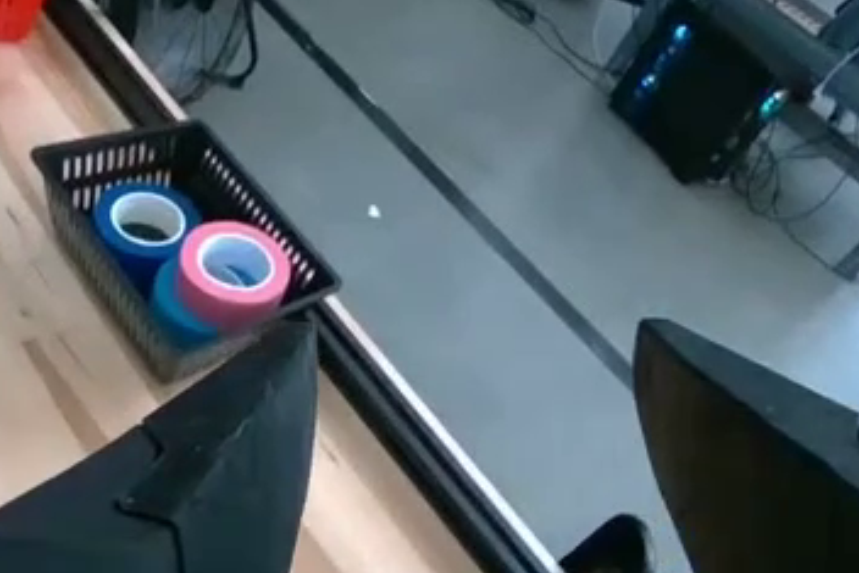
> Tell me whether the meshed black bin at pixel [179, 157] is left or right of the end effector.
Left.
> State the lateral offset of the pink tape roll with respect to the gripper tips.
114 millimeters to the left.
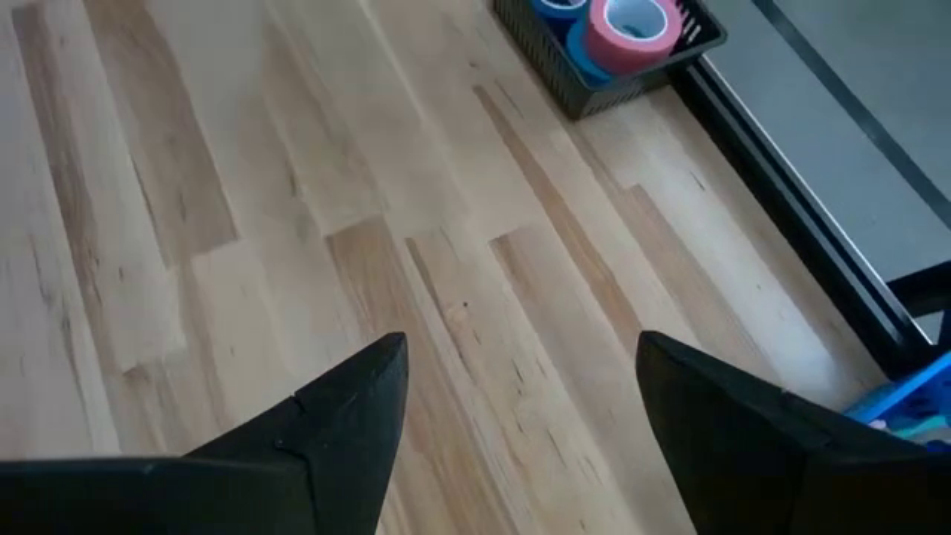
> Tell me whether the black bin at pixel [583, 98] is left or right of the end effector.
Right.
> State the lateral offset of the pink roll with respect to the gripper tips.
90 millimeters to the right.
